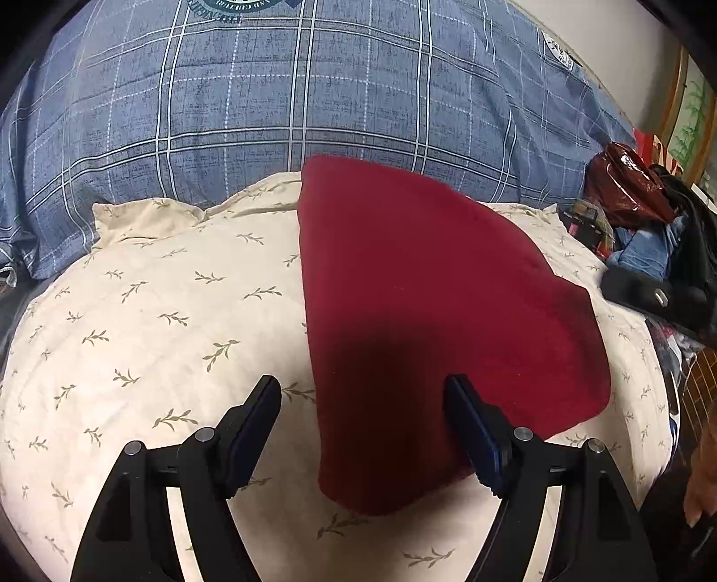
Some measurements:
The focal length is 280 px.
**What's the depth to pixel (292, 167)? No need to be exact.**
268 millimetres.

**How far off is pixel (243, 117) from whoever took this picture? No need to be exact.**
I'd estimate 219 millimetres.

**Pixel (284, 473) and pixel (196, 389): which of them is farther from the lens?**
Pixel (196, 389) is more distant.

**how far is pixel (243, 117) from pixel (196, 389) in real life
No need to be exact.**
The distance is about 262 millimetres.

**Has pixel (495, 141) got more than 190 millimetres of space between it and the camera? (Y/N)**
Y

